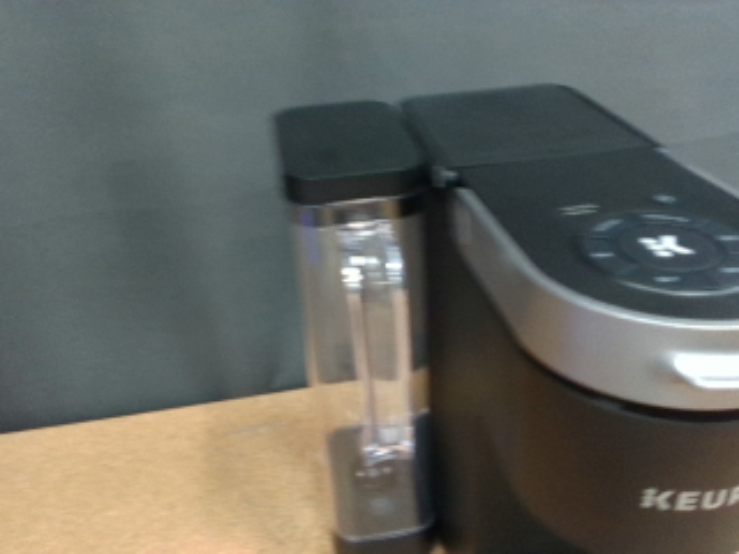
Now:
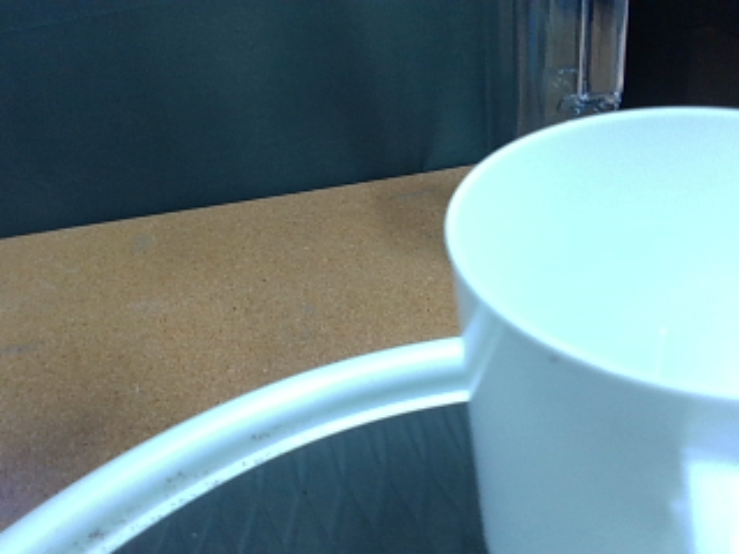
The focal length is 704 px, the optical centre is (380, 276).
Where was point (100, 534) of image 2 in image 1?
out of view
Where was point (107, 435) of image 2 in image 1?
out of view
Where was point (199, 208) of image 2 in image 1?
[14, 433]
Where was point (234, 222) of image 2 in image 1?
[44, 462]
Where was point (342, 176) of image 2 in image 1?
[181, 395]
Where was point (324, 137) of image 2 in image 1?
[158, 359]
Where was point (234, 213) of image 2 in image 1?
[49, 446]
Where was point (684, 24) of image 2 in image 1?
[468, 403]
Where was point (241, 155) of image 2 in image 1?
[63, 378]
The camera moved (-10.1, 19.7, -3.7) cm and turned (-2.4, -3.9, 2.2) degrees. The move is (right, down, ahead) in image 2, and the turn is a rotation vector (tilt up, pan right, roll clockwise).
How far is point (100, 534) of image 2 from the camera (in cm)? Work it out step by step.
In image 1: out of view, so can't triangulate
Estimated depth: about 15.6 cm
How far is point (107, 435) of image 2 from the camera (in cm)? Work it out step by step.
In image 1: out of view, so can't triangulate
Estimated depth: about 45.0 cm
